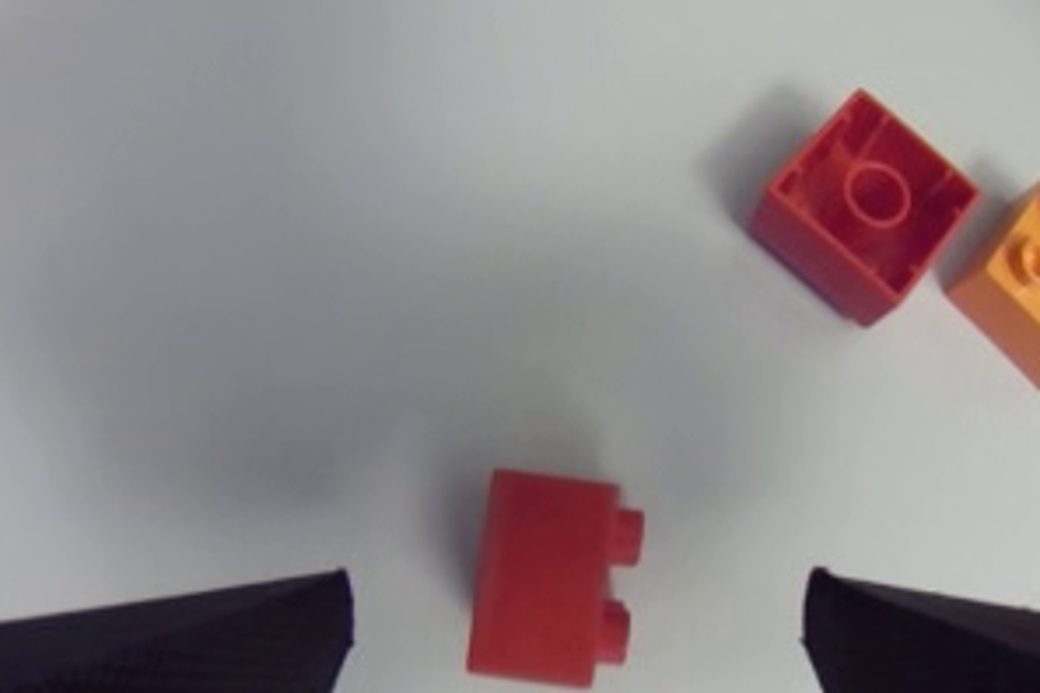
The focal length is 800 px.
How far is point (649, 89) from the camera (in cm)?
16.3
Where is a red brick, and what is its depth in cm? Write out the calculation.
Position in the image: (548, 575)
Edge pixels: (541, 684), (568, 476)
Size in pixels = √((568 − 541)² + (684 − 476)²) = 210 px
Actual size ≈ 3.2 cm
Depth = focal length × actual size ÷ size in pixels = 800 × 3.2 ÷ 210 = 12.2 cm
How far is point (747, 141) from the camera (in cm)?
16.1
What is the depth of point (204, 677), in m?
0.065
